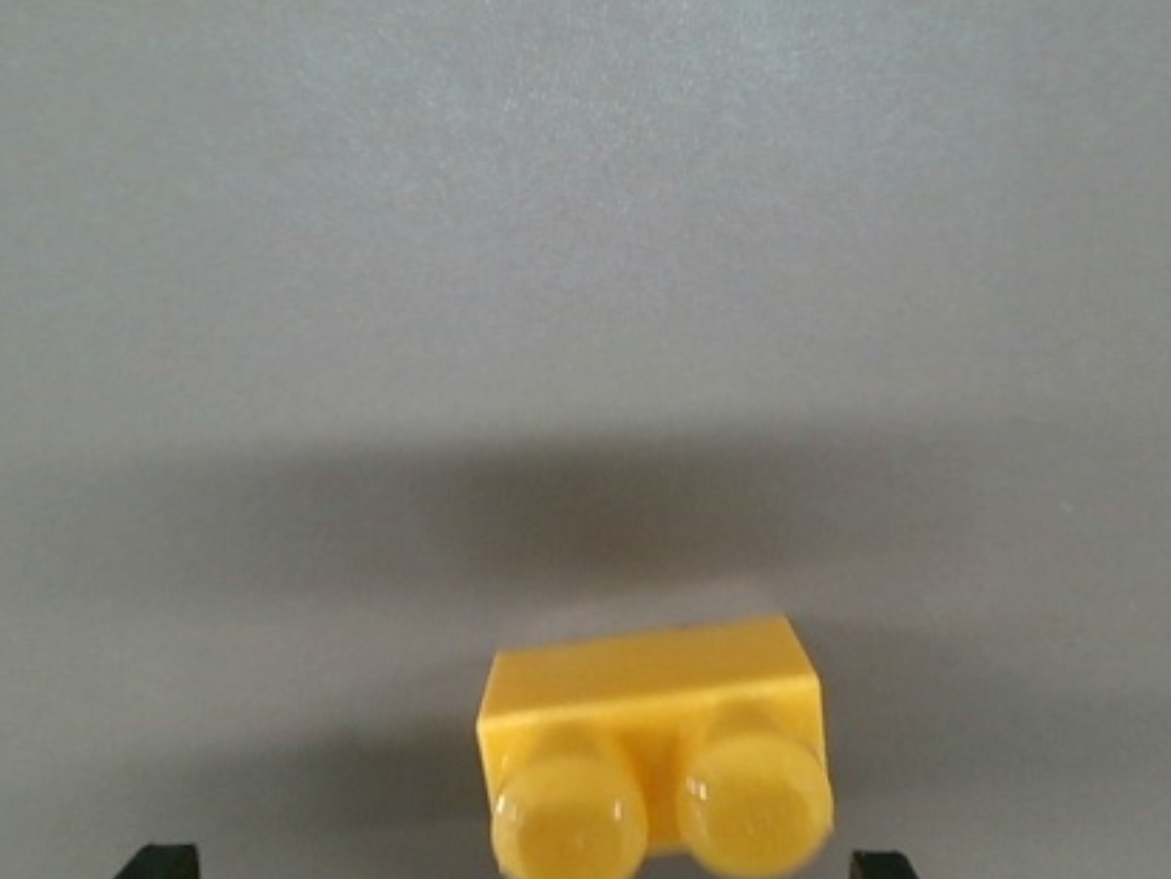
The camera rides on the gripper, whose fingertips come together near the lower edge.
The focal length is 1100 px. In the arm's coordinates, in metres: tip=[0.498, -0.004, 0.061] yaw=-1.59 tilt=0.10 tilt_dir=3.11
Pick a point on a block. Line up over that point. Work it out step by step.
Block: at (630, 747)
Where the gripper would land: (537, 802)
Offset right in the image ≈ 0.016 m
Offset up in the image ≈ 0.003 m
Image right, in the arm's axes = (cos(yaw), sin(yaw)) = (cos(-1.59), sin(-1.59)) = (-0.019, -1.000)
Image up, in the arm's axes = (-sin(yaw), cos(yaw)) = (1.000, -0.019)
Move = offset right × image right + offset up × image up = 0.016 × (-0.019, -1.000) + 0.003 × (1.000, -0.019) = (0.003, -0.016) m
Goal = tip + move = (0.498, -0.004) + (0.003, -0.016) = (0.501, -0.020) m
Distance to move = √(0.003² + (-0.016)²) = 0.016 m
Lined up before the move (within 0.02 m)? 0.016 < 0.02, so yes
